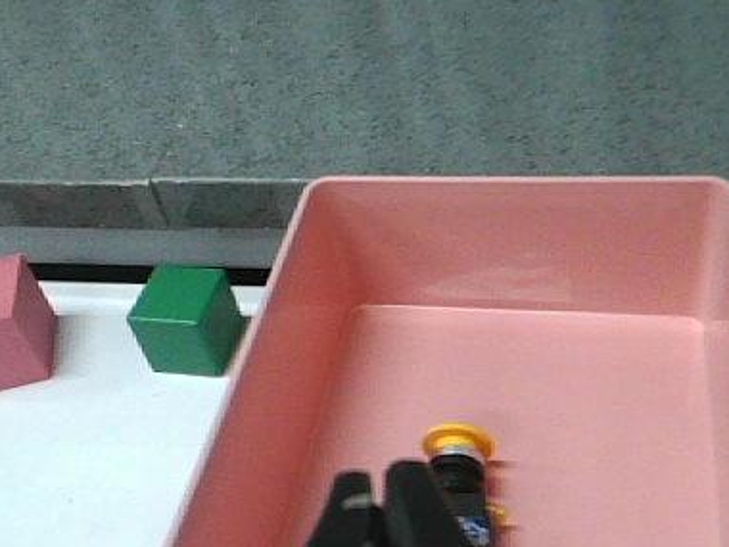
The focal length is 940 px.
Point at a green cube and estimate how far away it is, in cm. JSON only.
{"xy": [187, 323], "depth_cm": 56.8}
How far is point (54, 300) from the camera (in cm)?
67.7
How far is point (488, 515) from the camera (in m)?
0.467
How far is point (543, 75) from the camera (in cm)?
62.4
